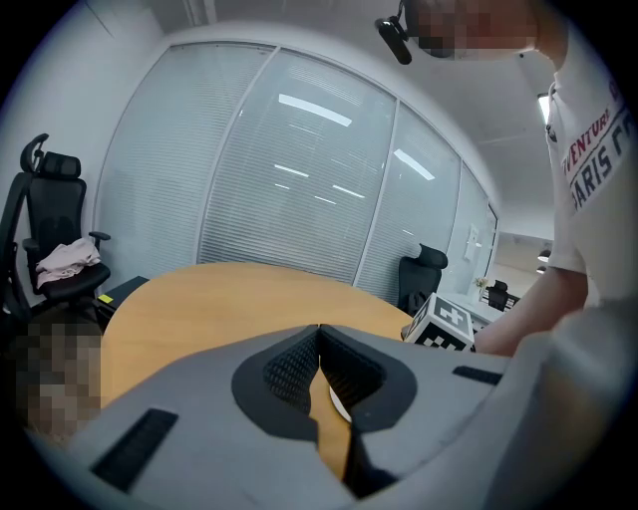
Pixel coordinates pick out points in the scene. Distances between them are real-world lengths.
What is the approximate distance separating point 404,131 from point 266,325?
157.4 centimetres

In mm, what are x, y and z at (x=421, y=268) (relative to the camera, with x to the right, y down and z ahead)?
(838, 122, 1099)

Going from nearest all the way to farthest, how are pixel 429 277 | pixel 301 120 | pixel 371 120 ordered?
pixel 301 120 < pixel 371 120 < pixel 429 277

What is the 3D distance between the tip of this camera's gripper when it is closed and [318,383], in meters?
0.200

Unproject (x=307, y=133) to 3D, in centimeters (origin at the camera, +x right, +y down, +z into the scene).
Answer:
(-7.4, -75.0, 79.4)

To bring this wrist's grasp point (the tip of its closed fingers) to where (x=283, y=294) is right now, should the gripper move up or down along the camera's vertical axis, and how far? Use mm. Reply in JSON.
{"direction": "down", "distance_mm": 102}

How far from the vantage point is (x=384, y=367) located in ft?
0.199

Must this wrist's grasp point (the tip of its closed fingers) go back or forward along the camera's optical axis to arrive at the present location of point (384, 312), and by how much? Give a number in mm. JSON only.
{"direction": "forward", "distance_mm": 501}

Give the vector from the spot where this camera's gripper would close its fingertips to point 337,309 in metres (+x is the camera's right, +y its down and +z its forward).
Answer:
(0.060, 0.158, 0.436)

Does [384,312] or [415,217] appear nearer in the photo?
[384,312]

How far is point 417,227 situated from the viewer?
113.6cm

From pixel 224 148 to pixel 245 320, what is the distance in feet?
3.066

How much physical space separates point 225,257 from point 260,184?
1.566 ft

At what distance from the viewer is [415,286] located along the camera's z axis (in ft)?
3.480

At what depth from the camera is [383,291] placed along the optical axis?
3.792 ft

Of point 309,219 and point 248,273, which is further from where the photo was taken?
point 309,219

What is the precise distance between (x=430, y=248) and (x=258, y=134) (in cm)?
145.3

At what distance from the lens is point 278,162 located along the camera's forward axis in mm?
792

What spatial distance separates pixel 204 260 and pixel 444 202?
203.5cm

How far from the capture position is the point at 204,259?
781 millimetres

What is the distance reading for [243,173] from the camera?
755 millimetres

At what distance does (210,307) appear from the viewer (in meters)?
0.332

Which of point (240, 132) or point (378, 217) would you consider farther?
point (378, 217)

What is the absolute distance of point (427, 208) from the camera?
1.134m

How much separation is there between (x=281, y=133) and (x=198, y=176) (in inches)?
21.82

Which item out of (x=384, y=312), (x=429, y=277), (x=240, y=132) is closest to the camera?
(x=384, y=312)

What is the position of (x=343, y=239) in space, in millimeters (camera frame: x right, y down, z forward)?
(160, -94, 990)
